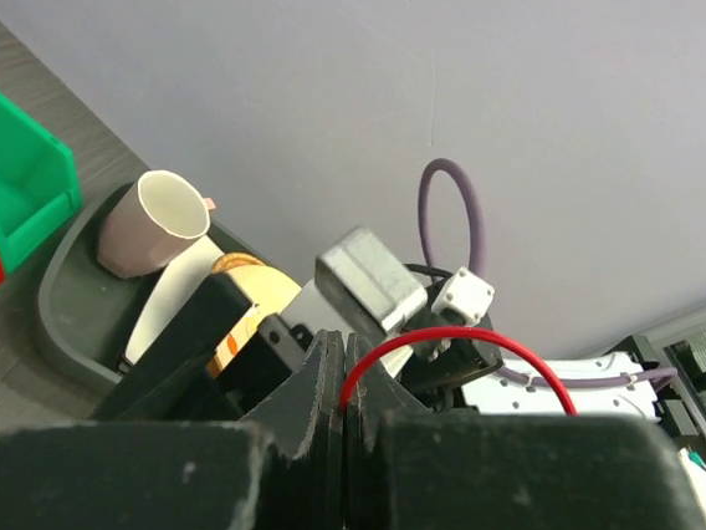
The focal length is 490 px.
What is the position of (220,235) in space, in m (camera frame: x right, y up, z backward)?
(-0.168, 0.037, -0.620)

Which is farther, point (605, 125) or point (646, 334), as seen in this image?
point (646, 334)

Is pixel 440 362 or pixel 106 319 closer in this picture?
pixel 440 362

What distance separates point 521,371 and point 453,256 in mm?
348

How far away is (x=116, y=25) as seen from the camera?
0.616m

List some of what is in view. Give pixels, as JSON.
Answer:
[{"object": "pink cup", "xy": [159, 222]}]

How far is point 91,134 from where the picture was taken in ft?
1.995

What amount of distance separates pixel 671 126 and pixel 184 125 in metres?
0.615

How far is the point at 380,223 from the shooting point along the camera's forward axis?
0.704 meters

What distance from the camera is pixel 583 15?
0.533 m

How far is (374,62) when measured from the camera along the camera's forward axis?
0.593m

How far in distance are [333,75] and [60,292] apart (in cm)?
39.4

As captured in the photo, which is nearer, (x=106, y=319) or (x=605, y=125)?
(x=106, y=319)

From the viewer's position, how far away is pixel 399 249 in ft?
2.363

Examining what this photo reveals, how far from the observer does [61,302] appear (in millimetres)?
469

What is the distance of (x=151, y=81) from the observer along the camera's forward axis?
0.646 meters

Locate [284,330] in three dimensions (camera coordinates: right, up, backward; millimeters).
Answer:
(-32, -30, -225)

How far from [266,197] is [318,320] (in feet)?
1.686
